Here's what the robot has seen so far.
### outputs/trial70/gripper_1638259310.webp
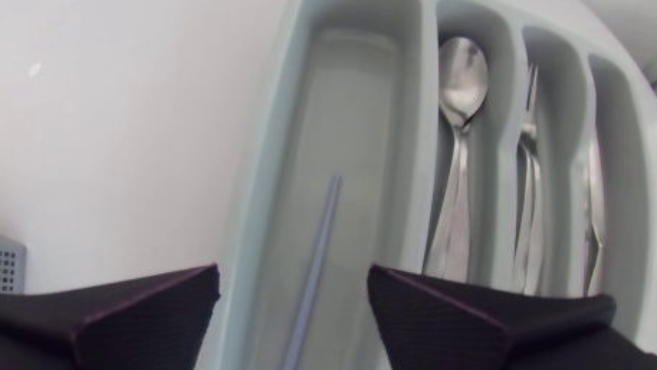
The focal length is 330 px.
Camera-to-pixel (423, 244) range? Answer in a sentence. It's 5.7 inches away.
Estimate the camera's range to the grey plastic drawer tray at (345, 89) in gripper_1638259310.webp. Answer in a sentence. It's 8.8 inches away.
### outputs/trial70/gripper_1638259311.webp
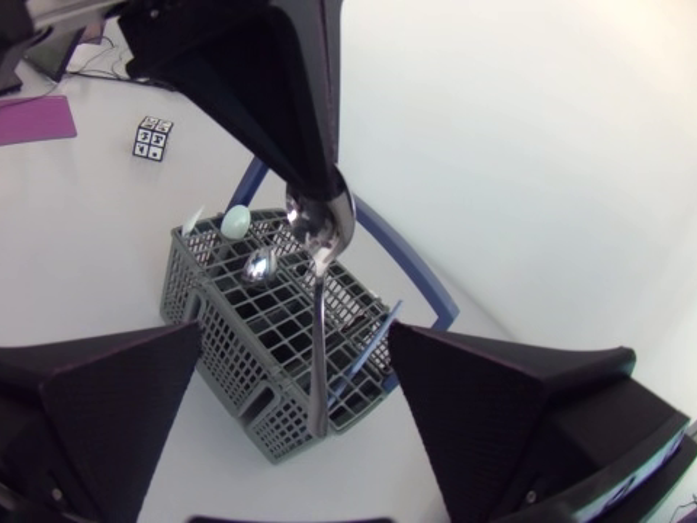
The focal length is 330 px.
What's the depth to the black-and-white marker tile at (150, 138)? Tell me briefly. 18.9 inches from the camera.
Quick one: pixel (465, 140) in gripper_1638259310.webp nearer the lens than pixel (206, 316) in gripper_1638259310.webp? Nope
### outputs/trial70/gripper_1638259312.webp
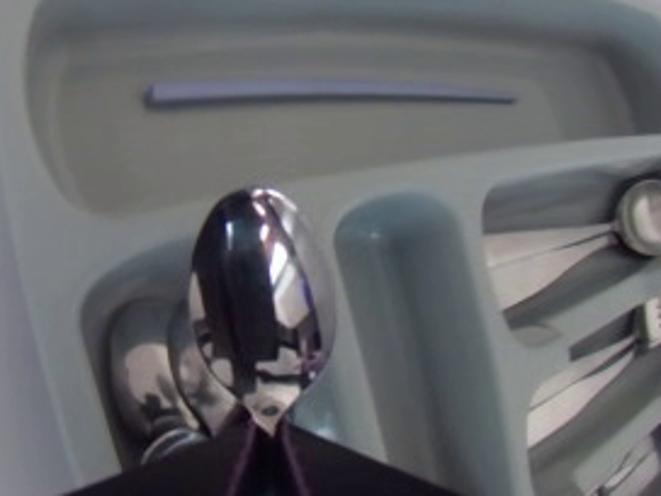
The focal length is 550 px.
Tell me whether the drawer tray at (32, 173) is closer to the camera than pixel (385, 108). Yep
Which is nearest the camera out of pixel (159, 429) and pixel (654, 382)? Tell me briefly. Pixel (159, 429), by the look of it.
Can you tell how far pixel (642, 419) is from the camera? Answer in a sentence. Its depth is about 9.2 inches.
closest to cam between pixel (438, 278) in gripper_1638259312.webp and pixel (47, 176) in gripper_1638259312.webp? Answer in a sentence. Pixel (47, 176) in gripper_1638259312.webp is nearer.
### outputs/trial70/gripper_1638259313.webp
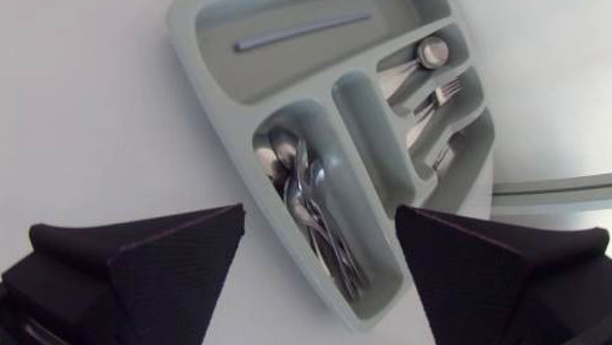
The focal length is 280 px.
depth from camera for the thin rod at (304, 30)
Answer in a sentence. The thin rod at (304, 30) sits about 8.8 inches away.
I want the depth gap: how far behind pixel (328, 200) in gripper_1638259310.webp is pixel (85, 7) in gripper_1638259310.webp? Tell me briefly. 2.5 inches behind.
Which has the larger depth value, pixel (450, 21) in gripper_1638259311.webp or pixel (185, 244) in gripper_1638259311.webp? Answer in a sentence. Pixel (450, 21) in gripper_1638259311.webp is further away.
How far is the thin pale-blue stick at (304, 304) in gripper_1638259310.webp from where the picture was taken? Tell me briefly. Close to 7.2 inches.
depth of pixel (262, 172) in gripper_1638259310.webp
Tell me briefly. Looks like 6.4 inches.
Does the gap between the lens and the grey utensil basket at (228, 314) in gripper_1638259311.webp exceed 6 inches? Yep
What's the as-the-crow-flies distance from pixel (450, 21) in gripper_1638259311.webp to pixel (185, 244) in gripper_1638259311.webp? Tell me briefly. approx 28.6 inches
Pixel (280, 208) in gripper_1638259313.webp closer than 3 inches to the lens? Nope
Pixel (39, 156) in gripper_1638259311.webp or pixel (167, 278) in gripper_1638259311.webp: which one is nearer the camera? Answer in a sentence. Pretty sure it's pixel (167, 278) in gripper_1638259311.webp.
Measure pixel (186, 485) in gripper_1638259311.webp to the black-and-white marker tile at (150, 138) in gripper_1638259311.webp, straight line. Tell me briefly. About 21.3 inches, straight-line.
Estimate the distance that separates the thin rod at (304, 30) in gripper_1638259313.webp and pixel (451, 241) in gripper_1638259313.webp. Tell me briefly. approx 8.4 inches
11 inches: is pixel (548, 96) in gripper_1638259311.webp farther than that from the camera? Yep
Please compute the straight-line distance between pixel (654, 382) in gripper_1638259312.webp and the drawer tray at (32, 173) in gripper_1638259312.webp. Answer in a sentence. They're about 11.7 inches apart.
